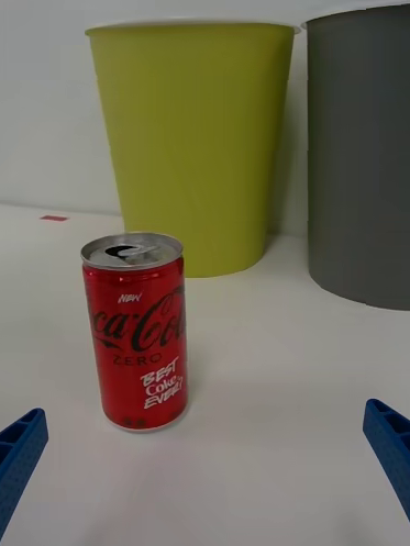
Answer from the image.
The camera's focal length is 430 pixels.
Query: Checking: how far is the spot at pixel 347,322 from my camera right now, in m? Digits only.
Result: 0.362
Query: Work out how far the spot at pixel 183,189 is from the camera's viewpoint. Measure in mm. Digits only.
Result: 411
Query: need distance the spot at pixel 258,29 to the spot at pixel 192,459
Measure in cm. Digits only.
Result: 32.6
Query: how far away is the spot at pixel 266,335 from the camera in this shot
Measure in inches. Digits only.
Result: 13.5
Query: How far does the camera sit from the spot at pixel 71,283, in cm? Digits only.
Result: 44.1
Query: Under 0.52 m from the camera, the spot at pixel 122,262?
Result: Yes
